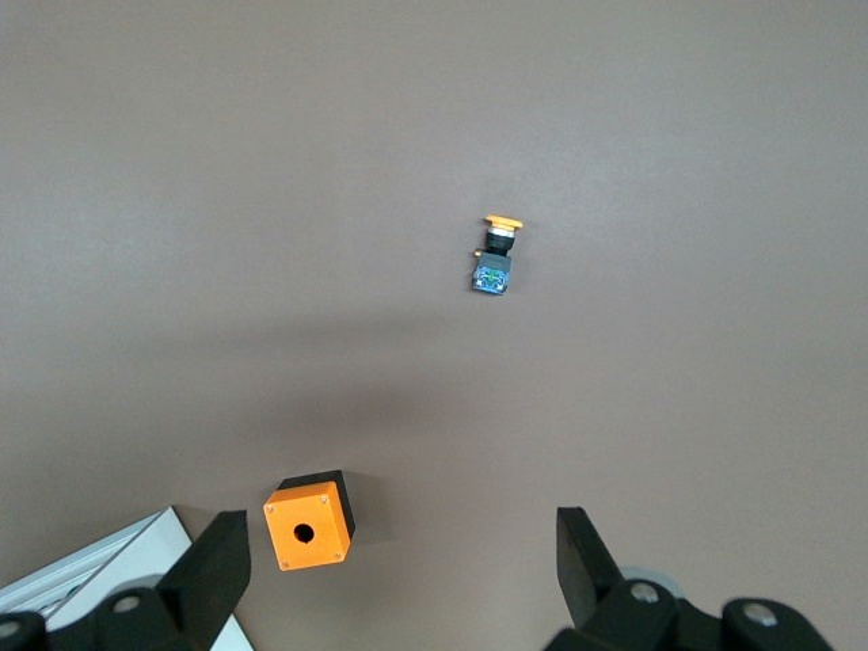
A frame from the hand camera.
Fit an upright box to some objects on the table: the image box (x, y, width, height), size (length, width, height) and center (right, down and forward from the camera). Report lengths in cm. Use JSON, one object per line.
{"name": "orange and black box", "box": [263, 471, 92, 100], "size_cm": [8.5, 8.3, 6.3], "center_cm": [-13.2, 21.1, 58.5]}

